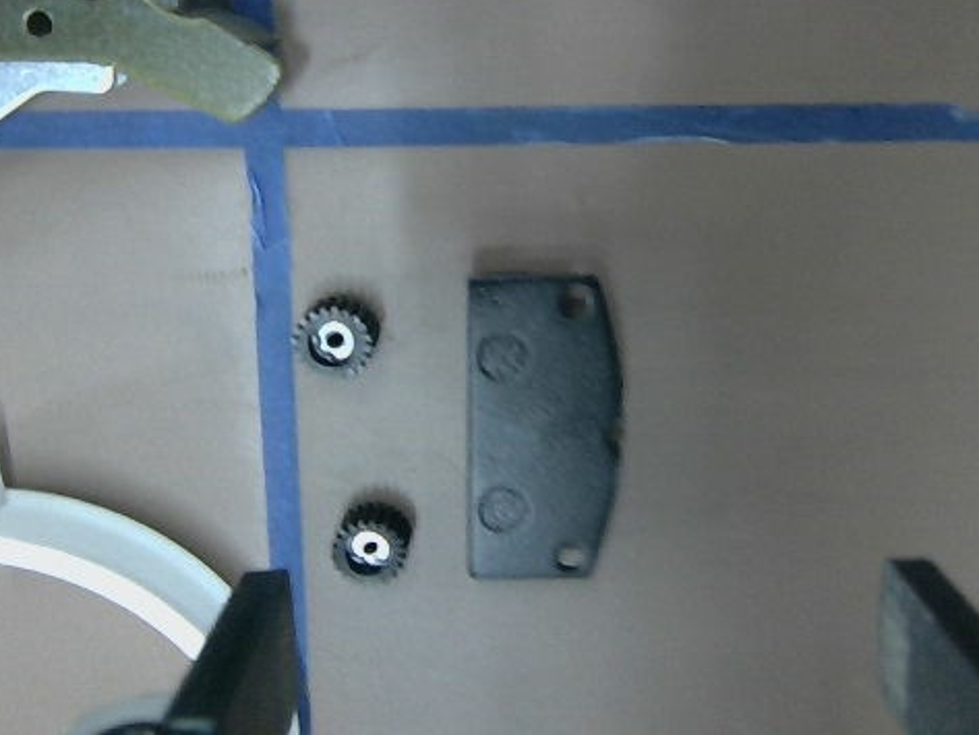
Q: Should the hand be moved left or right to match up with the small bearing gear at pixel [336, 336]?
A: left
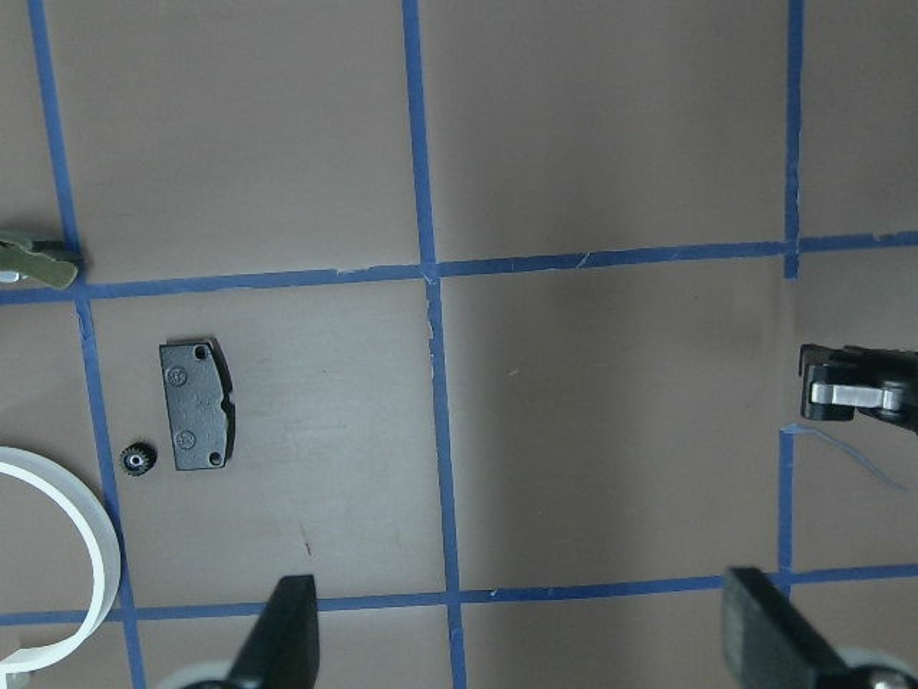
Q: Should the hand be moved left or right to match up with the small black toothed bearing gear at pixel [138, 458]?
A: left
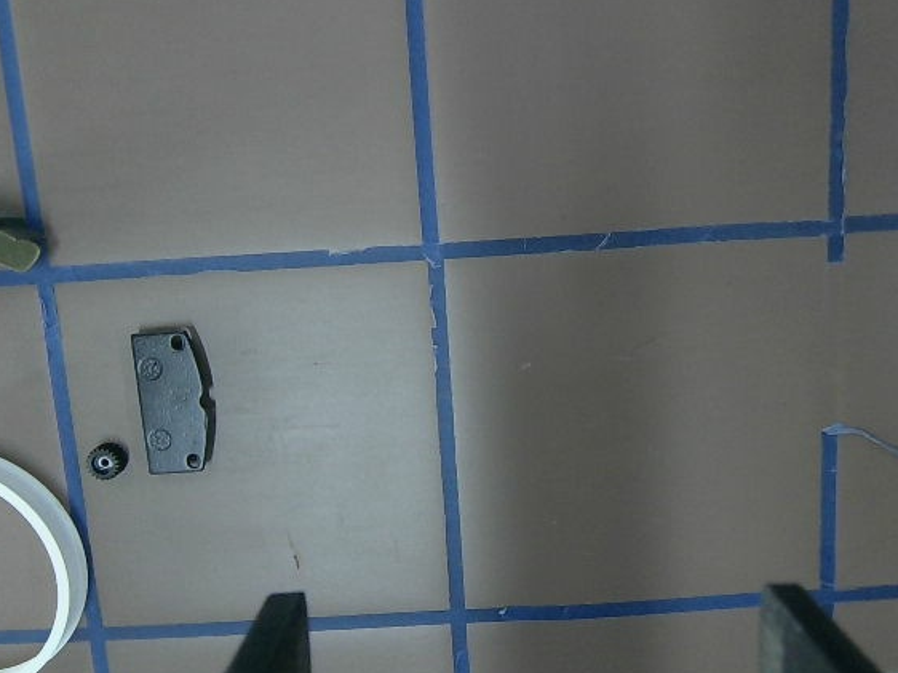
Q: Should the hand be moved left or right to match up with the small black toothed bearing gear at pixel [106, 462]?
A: left
